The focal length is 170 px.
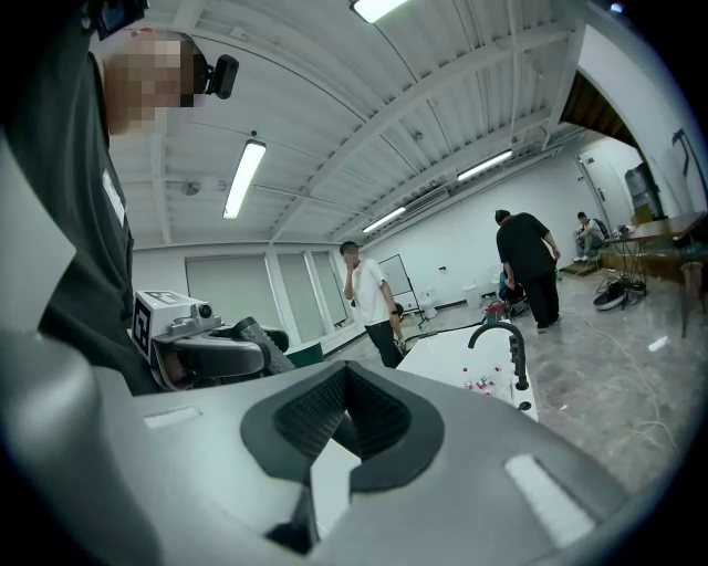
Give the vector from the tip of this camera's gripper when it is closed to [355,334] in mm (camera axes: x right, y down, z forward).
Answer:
(111, 1450, 4248)

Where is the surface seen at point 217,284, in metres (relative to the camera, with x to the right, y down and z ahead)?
(-2.553, 0.115, 2.674)

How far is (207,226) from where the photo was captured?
2.272 meters

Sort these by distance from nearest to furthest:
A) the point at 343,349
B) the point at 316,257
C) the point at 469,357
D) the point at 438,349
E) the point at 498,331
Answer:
the point at 498,331
the point at 469,357
the point at 438,349
the point at 343,349
the point at 316,257

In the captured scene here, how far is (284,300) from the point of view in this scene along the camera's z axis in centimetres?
338.6

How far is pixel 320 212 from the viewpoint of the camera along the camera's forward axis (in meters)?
3.313

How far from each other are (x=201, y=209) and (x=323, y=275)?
10.416 ft

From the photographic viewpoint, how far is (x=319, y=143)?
168.3cm

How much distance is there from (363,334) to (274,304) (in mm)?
2485

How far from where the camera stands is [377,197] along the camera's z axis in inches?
132.94

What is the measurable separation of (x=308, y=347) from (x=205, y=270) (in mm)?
2430

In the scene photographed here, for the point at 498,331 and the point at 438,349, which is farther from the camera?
the point at 438,349

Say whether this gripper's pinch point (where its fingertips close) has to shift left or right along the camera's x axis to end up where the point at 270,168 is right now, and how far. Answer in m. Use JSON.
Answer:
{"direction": "left", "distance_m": 1.043}

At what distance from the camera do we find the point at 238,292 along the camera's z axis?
2.920m

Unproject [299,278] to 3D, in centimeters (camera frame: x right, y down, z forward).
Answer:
(-127.2, -1.5, 393.8)

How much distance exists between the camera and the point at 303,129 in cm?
143.7

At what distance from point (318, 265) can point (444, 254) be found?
343.7cm

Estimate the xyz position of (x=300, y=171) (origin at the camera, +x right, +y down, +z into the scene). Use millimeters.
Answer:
(-721, -1501, 2058)

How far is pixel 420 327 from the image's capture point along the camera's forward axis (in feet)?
11.801

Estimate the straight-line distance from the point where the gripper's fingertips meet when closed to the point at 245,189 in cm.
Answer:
216.7

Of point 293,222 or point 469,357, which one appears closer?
point 469,357

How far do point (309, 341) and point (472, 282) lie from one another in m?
3.944

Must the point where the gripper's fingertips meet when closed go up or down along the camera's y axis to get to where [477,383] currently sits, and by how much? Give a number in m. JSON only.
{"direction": "down", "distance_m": 0.734}

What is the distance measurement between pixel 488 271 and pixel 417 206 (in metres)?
2.375

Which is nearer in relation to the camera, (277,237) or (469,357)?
(469,357)

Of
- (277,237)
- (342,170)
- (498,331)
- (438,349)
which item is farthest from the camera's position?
(277,237)

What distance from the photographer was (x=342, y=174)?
2.383 metres
